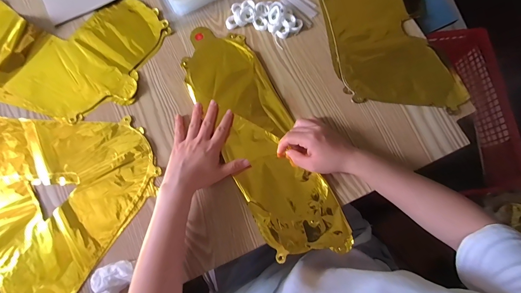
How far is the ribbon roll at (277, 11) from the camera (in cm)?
50.1
